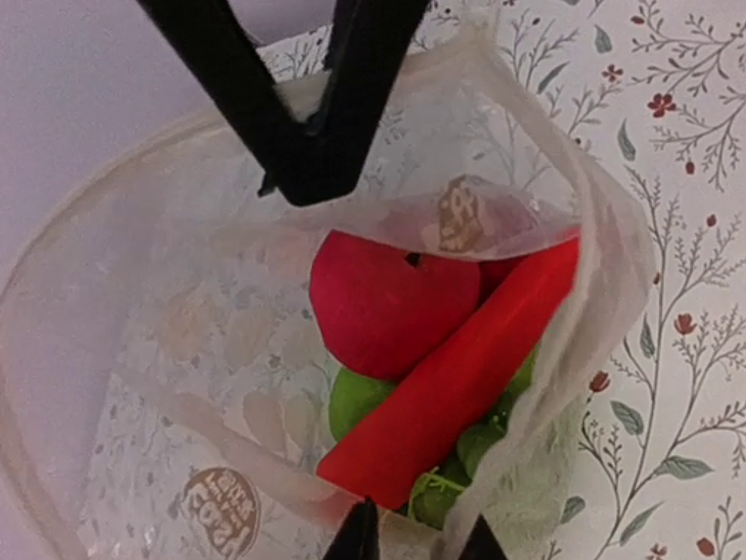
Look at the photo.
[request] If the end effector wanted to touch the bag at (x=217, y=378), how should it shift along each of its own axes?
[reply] 17.7 cm to the left, 18.1 cm down and 27.2 cm forward
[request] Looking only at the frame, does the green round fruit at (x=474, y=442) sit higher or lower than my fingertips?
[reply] higher
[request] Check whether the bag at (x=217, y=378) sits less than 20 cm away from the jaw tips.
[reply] nope
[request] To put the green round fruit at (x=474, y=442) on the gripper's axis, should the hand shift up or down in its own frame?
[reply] down
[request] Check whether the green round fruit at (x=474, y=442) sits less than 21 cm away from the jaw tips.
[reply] yep
